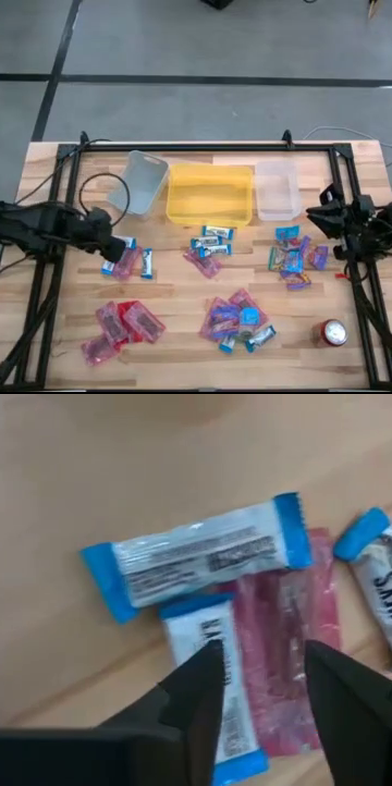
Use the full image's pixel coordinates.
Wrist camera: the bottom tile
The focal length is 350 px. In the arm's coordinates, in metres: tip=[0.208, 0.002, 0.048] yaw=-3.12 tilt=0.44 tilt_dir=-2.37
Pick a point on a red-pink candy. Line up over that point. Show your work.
Red-pink candy: pixel (288, 650)
Where the gripper would land: (221, 631)
Error right in the picture ≈ 0.037 m
Error up in the picture ≈ -0.013 m
Picture right, in the arm's axes = (cos(yaw), sin(yaw)) = (cos(-3.12), sin(-3.12)) = (-1.000, -0.022)
Picture up, in the arm's axes = (-sin(yaw), cos(yaw)) = (0.022, -1.000)
Move = error right × picture right + error up × picture up = 0.037 × (-1.000, -0.022) + (-0.013) × (0.022, -1.000) = (-0.037, 0.012) m
New position = tip + move = (0.208, 0.002) + (-0.037, 0.012) = (0.171, 0.014) m
Length of the move = √((-0.037)² + 0.012²) = 0.039 m
Lined up before the move (within 0.02 m)? 0.039 ≥ 0.02, so no
